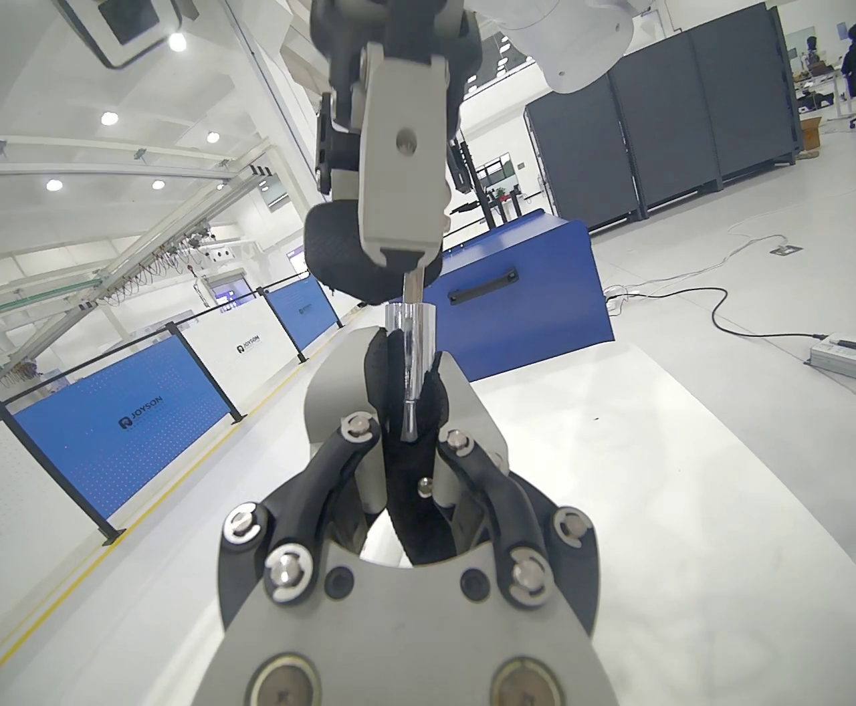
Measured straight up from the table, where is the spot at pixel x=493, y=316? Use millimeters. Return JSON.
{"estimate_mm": 103}
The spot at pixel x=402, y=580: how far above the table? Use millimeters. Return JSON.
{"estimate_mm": 243}
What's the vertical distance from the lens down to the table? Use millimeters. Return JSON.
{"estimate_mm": 298}
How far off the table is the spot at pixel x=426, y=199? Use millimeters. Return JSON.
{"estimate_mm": 308}
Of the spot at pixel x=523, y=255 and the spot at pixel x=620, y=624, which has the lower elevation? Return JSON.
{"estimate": "spot at pixel x=620, y=624"}
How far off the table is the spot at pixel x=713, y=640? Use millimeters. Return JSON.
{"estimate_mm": 0}
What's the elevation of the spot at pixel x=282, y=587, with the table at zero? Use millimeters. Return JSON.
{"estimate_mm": 254}
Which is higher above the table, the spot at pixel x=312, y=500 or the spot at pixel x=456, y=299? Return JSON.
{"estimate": "spot at pixel x=312, y=500"}
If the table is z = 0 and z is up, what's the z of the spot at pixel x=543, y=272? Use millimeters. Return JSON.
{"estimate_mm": 150}
